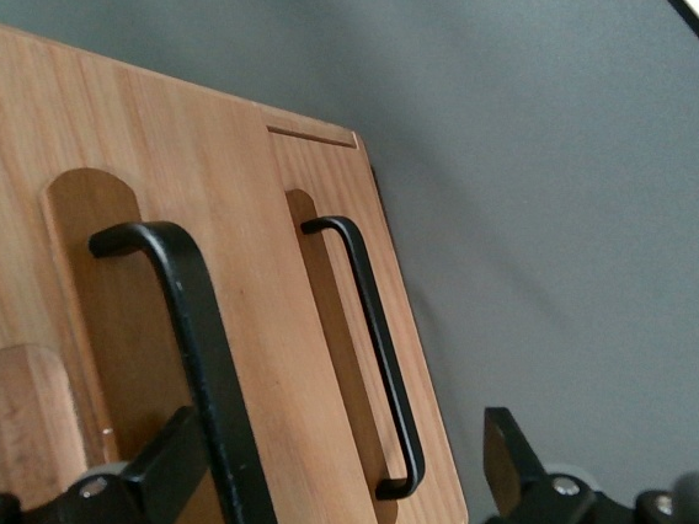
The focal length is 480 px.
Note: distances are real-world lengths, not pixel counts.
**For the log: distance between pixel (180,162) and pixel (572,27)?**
Roughly 27.9 cm in a straight line.

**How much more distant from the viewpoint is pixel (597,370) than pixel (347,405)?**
Close to 7.3 cm.

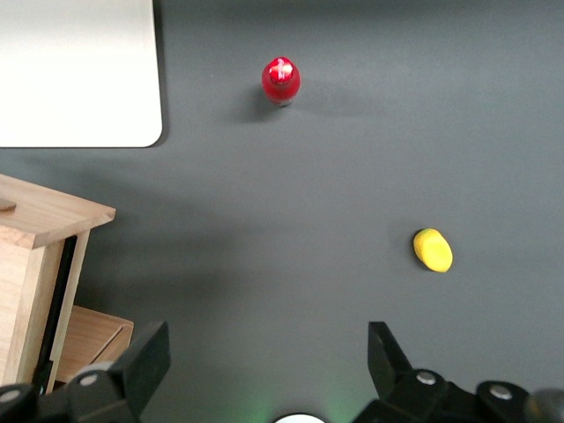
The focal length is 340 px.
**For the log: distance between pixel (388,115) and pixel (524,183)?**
Roughly 28.1 cm in a straight line.

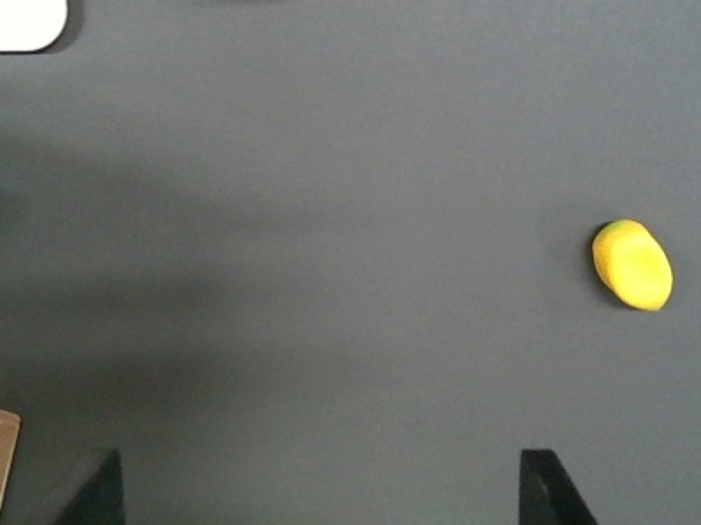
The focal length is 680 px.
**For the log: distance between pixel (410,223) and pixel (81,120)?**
Roughly 28.9 cm in a straight line.

